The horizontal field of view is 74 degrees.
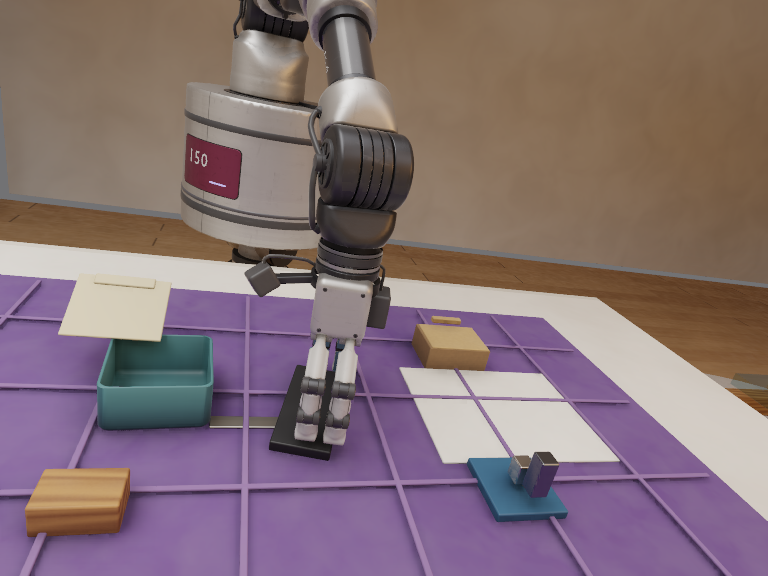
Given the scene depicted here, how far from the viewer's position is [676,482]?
57.1 centimetres

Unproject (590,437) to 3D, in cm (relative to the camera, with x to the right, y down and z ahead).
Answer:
(24.9, 18.1, 61.5)

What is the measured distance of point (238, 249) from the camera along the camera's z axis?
112.0 centimetres

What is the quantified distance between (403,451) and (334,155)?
1.001 ft

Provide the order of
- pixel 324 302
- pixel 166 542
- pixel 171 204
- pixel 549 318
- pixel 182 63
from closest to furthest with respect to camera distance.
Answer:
pixel 166 542
pixel 324 302
pixel 549 318
pixel 182 63
pixel 171 204

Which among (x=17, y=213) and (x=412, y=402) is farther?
(x=17, y=213)

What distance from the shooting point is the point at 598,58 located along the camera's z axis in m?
3.746

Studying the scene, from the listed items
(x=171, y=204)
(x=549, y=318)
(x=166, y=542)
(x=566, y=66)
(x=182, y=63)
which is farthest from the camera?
(x=566, y=66)

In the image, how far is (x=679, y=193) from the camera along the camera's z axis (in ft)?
14.433

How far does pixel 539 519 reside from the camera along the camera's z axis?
0.475m

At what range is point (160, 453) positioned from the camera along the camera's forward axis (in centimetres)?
46.2

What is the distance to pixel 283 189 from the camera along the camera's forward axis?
93.1 centimetres

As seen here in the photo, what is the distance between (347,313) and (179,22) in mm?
3277

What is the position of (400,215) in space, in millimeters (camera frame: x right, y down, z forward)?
(126, -554, 3890)

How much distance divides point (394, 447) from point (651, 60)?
431.2 cm

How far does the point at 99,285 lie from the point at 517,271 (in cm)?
351.0

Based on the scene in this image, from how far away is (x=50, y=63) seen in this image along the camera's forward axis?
9.829ft

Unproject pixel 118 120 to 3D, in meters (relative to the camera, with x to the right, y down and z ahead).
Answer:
(-1.668, -1.052, 3.196)

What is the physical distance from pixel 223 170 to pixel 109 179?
288.3 cm

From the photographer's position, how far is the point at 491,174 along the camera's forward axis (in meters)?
3.925

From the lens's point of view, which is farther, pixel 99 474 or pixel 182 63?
pixel 182 63

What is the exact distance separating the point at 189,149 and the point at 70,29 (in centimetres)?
277.0

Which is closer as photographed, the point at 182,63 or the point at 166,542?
the point at 166,542
